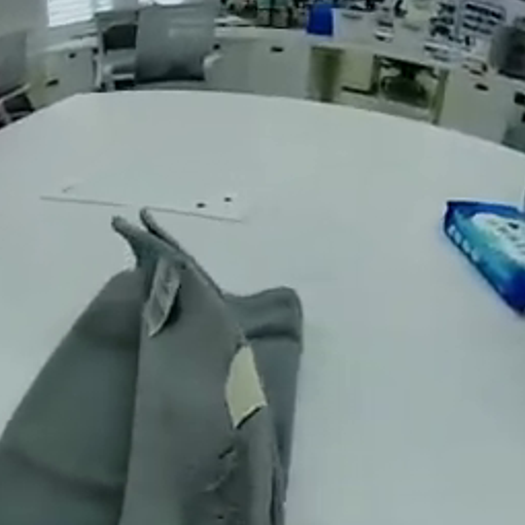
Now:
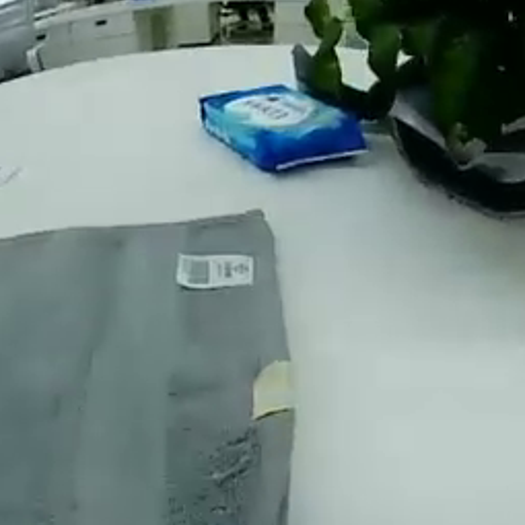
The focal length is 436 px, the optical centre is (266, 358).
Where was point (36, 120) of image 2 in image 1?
[257, 153]
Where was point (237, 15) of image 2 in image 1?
[399, 71]
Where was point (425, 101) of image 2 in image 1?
out of view
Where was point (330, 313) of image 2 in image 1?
out of view
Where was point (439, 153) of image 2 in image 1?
out of view
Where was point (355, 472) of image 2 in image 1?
out of view
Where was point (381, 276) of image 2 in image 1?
out of view
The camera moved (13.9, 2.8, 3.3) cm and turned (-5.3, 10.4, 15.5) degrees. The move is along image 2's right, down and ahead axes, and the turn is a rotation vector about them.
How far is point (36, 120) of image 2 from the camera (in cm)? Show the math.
Same point in image 1: (257, 153)
Lens distortion: too large to triangulate
Depth: about 51.2 cm
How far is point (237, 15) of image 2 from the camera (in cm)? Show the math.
Same point in image 1: (399, 71)
Lens distortion: too large to triangulate
Depth: about 389.3 cm
